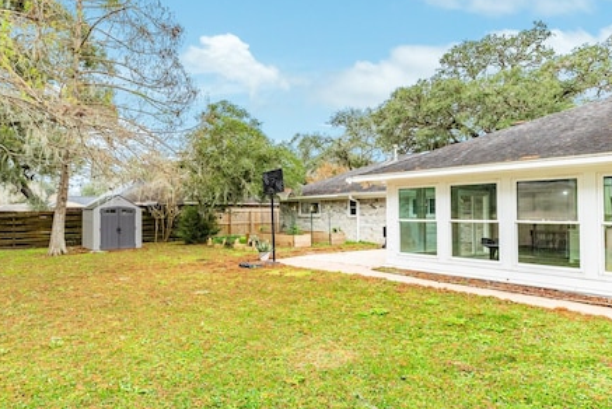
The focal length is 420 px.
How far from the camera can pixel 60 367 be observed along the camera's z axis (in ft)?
11.0

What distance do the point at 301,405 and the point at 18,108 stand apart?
5.21 metres

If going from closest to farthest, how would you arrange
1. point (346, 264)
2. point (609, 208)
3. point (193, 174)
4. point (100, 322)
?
point (100, 322)
point (609, 208)
point (346, 264)
point (193, 174)

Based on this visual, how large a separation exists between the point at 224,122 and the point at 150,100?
20.1ft

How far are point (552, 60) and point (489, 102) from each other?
4.87 m

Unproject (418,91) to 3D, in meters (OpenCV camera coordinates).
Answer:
(5.70, -5.86, 21.90)

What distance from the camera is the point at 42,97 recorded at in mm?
5055

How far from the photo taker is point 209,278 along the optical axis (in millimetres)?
7914

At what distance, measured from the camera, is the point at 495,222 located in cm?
752

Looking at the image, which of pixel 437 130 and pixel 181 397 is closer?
pixel 181 397

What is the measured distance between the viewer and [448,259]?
8.18m

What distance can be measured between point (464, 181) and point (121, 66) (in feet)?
23.0

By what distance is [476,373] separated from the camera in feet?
11.4

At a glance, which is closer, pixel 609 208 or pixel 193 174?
pixel 609 208

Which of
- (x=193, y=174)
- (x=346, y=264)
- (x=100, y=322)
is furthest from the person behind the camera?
(x=193, y=174)

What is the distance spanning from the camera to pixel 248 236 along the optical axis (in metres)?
16.1

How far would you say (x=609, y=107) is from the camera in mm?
7974

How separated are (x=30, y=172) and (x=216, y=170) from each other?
6102 millimetres

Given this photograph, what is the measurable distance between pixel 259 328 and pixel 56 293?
152 inches

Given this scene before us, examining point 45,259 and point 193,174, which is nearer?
point 45,259

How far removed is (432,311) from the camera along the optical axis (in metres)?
5.48

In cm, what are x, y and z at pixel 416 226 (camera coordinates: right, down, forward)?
(220, 43, 869)

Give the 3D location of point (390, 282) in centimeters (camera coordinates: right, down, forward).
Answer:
(144, 135, 750)
